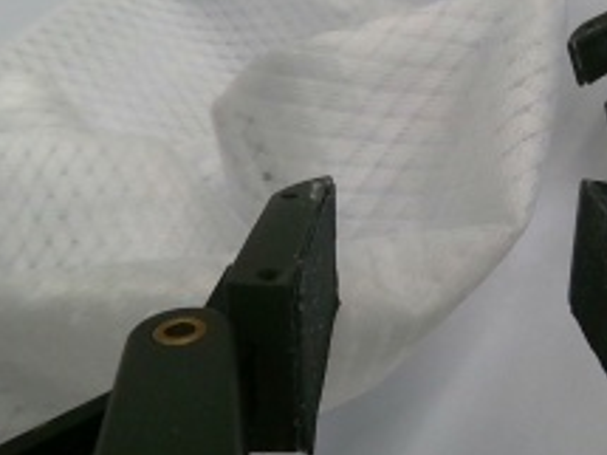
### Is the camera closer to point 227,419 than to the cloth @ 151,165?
yes

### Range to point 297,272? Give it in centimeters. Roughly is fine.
8 cm

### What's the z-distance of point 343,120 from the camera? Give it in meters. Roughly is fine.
0.19 m

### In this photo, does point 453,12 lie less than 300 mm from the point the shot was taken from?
yes

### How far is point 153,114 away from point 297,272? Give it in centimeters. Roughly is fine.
17 cm

